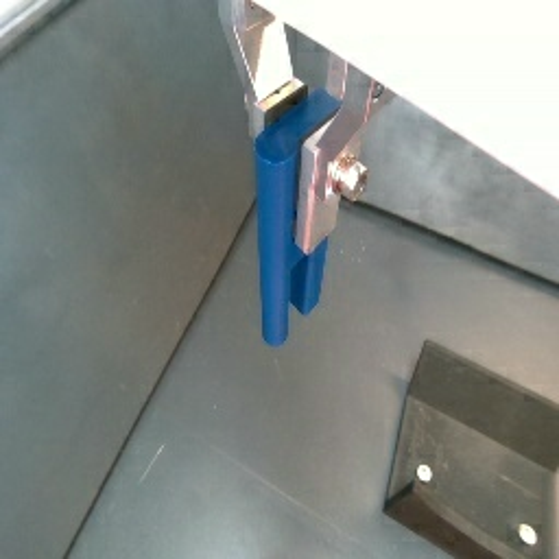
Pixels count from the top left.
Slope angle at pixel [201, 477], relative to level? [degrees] 0°
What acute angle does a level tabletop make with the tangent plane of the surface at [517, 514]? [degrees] 1°
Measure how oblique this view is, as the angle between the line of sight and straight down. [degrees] 34°
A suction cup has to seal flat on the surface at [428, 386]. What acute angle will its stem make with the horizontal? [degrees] 39°
